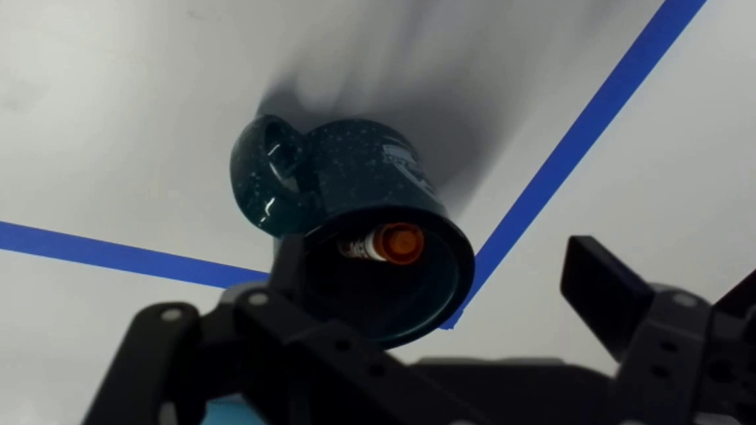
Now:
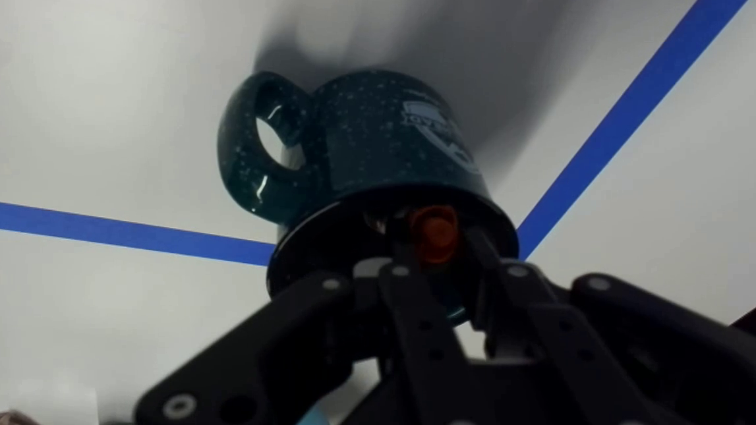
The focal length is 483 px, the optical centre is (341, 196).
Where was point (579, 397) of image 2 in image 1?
on the gripper
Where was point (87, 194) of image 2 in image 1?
[89, 217]
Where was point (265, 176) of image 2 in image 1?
[273, 197]
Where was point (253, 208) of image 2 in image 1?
[260, 223]
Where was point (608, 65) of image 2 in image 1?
[544, 125]
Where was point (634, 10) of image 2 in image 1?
[562, 83]
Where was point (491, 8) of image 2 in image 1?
[453, 75]
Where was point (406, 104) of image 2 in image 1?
[385, 147]
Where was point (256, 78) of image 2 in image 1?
[263, 119]
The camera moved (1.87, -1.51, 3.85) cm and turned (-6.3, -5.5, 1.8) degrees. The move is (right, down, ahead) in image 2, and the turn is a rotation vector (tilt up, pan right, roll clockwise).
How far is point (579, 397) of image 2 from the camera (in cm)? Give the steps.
Same point in image 1: it moves with the camera, so can't triangulate
Estimated depth ≈ 7.6 cm
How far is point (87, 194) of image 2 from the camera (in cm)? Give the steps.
Same point in image 1: (89, 217)
Lens distortion: small
With the camera's turn undone = (89, 217) rotated by (6.3, 5.5, -1.8) degrees = (145, 171)
Parallax in x = 145 − 87 = 58 px
Pixels from centre = 145 − 341 = -196 px
Depth = (focal length × move right − pixels from centre × move ahead) / parallax = (483 × 1.87 − (-196) × 3.85) / 58 = (903.21 − (-754.6)) / 58 = 1657.81 / 58 = 28.6 cm
